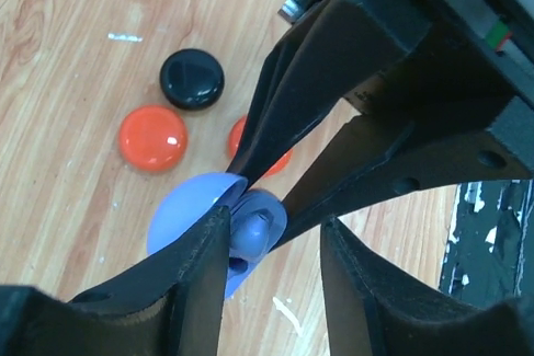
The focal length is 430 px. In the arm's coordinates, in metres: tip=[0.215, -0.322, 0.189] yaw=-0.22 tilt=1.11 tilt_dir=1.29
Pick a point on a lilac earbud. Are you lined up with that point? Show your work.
Lilac earbud: at (260, 219)
Spot straight below the gripper: (270, 222)
Error right in the picture ~ -0.004 m
Error up in the picture ~ 0.001 m
Picture right, in the arm's axes = (cos(yaw), sin(yaw)) = (cos(-0.22), sin(-0.22)) = (0.976, -0.218)
Picture up, in the arm's axes = (-sin(yaw), cos(yaw)) = (0.218, 0.976)
Move = error right * picture right + error up * picture up = -0.004 * (0.976, -0.218) + 0.001 * (0.218, 0.976) = (-0.004, 0.002) m
Target = tip + move = (0.215, -0.322) + (-0.004, 0.002) = (0.211, -0.320) m
Length of the move = sqrt((-0.004)**2 + 0.002**2) = 0.004 m
Lined up (within 0.02 m)? 0.004 < 0.02, so yes
